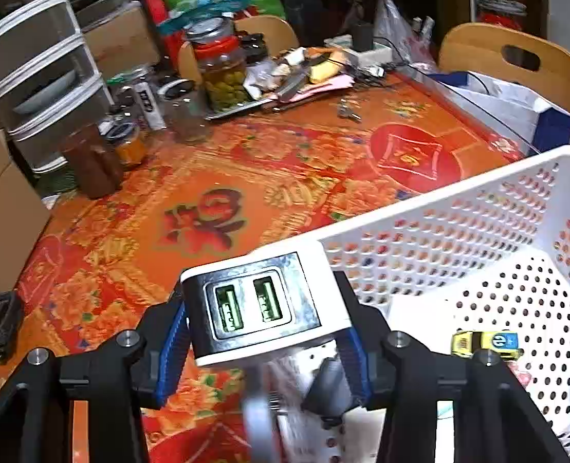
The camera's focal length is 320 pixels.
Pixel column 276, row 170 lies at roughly 45 centimetres from the camera.
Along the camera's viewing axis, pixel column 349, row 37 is 71 centimetres out.
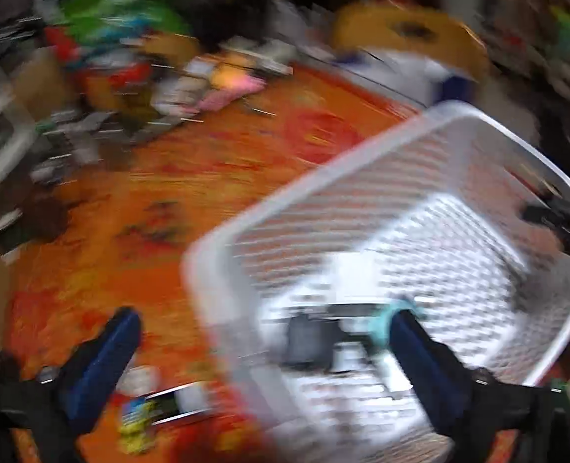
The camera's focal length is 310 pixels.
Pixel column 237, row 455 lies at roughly 23 centimetres from the camera.
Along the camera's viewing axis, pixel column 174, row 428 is 25 centimetres out.
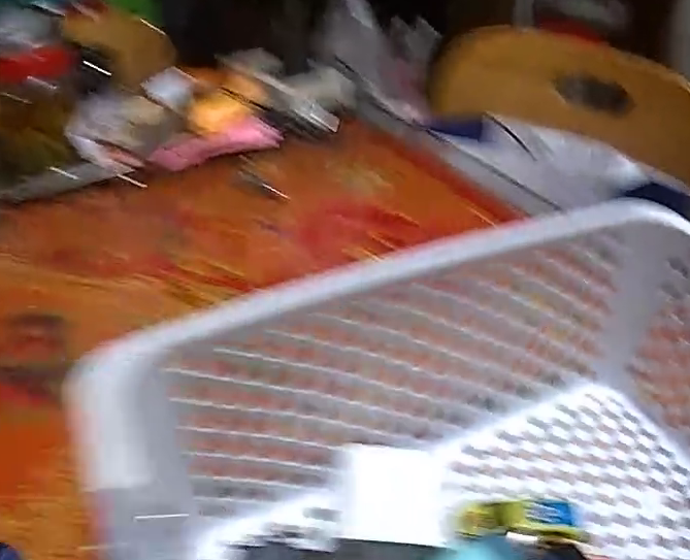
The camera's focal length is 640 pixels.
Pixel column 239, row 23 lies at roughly 115 centimetres from the camera.
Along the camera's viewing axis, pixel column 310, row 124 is 72 centimetres out.
